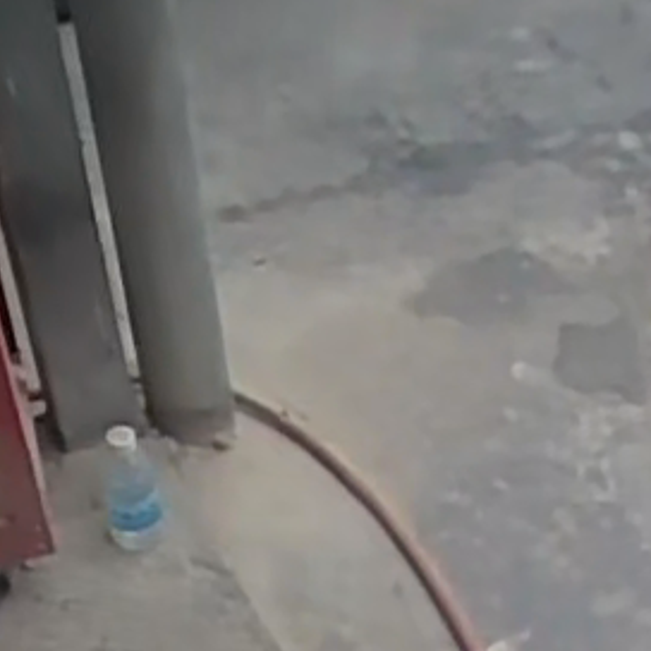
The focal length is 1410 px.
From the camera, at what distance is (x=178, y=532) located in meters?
1.668

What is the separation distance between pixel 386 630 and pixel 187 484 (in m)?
0.323

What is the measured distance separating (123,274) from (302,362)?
32.7 centimetres

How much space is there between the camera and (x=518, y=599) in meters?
1.607

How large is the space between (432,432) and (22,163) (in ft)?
2.158

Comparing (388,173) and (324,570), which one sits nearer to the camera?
(324,570)

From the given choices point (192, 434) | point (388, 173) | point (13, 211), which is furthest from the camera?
point (388, 173)

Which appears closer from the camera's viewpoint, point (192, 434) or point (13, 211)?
point (13, 211)

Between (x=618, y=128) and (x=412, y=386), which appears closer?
(x=412, y=386)

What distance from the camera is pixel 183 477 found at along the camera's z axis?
1778 millimetres

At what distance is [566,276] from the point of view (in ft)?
7.085

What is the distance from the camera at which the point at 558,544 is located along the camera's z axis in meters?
1.673

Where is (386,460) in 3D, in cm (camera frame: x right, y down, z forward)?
(7.7, 17.4, 182.4)

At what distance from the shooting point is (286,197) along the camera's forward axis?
94.54 inches

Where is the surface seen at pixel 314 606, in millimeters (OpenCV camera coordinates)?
(-13, 319, 1609)

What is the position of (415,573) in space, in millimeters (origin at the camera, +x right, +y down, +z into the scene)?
(103, 288, 1656)

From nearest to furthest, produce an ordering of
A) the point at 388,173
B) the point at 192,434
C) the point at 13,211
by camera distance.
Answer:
the point at 13,211
the point at 192,434
the point at 388,173

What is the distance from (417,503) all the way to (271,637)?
0.292 meters

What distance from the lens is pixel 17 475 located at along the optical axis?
4.962 feet

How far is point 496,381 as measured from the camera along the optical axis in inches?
76.11

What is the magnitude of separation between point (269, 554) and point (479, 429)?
1.180ft

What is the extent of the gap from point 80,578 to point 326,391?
0.454 metres

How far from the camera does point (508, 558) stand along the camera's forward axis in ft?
5.441
